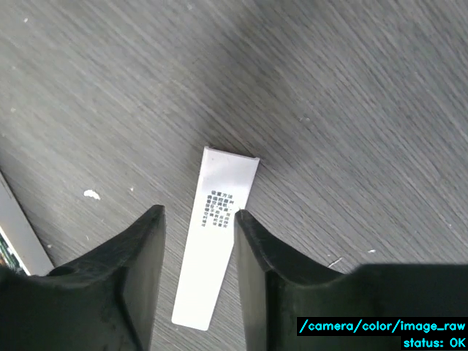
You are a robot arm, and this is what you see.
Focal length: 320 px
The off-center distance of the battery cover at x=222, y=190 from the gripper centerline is 0.5 inches to the right.
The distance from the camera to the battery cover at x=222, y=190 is 6.8 inches.
